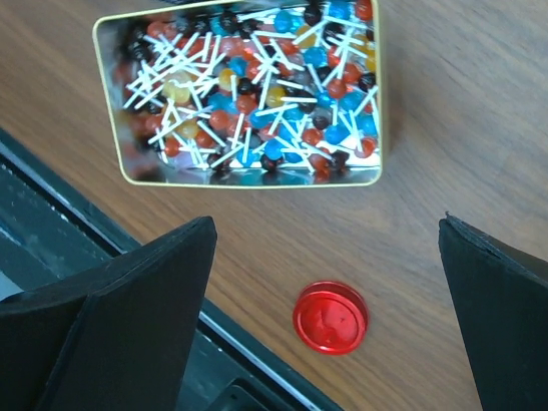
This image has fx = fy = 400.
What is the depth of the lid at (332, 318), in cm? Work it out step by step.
Real size ≈ 6.2 cm
Endpoints: (293, 310), (367, 325)
Size in pixels = √((367 − 293)² + (325 − 310)²) = 76 px
Depth = focal length × real size / size in pixels = 400 × 6.2 / 76 = 32.6 cm
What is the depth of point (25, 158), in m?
0.372
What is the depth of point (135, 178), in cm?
28.8
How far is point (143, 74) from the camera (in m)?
0.287
